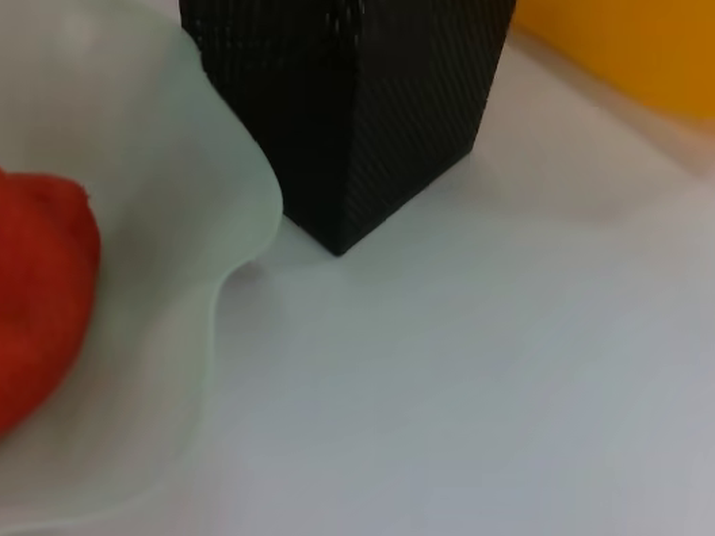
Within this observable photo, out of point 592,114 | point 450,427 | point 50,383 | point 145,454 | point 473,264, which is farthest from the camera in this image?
point 592,114

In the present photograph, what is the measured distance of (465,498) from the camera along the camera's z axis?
223 millimetres

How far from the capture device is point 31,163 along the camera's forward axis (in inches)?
10.21

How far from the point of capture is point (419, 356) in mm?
247

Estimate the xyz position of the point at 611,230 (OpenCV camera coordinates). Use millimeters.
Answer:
(86, -13, 283)

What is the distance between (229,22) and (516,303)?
12.1 centimetres

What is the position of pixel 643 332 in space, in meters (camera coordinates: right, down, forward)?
(0.089, 0.020, 0.260)

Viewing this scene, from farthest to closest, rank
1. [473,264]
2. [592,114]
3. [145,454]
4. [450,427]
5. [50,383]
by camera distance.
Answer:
[592,114] → [473,264] → [450,427] → [50,383] → [145,454]

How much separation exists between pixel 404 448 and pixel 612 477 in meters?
0.06

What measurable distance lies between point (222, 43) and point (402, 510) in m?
0.14

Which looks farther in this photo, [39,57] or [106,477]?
[39,57]

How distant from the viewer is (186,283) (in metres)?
0.21

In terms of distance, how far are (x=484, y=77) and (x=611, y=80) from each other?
79 mm

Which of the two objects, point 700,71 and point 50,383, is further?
point 700,71

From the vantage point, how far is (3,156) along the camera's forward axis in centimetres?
26.1

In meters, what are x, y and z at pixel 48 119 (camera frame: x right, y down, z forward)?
(-0.095, -0.046, 0.254)

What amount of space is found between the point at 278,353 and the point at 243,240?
51 mm

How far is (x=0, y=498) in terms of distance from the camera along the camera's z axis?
205 millimetres

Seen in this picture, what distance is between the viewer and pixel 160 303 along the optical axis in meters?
0.21

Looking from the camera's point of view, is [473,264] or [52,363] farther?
[473,264]

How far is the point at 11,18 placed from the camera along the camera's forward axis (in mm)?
248

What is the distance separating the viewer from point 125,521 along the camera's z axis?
212mm

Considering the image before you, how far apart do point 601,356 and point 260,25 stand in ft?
0.46
